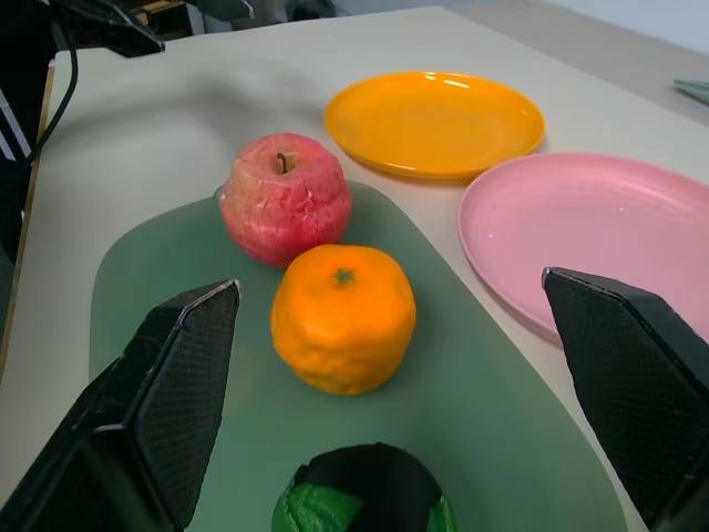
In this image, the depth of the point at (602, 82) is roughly 50 centimeters.
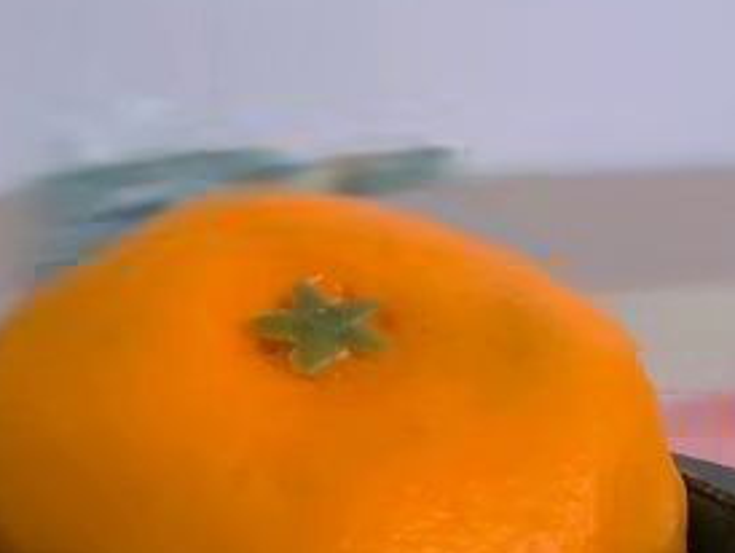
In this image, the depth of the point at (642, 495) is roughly 8 centimeters.
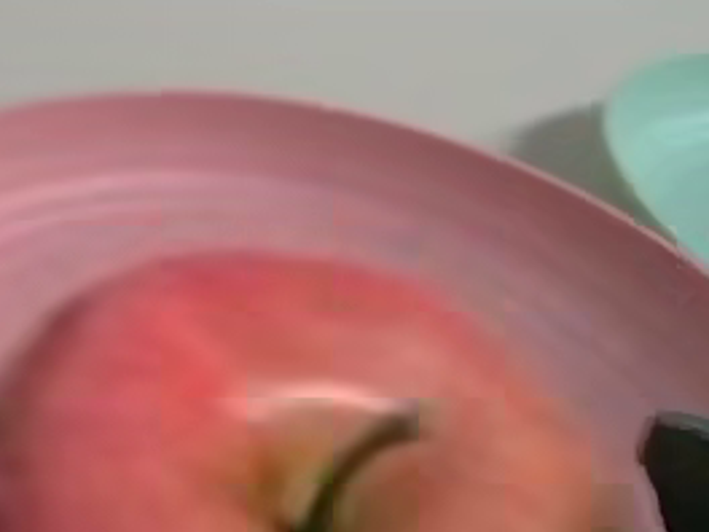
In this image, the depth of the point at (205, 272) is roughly 11 centimeters.
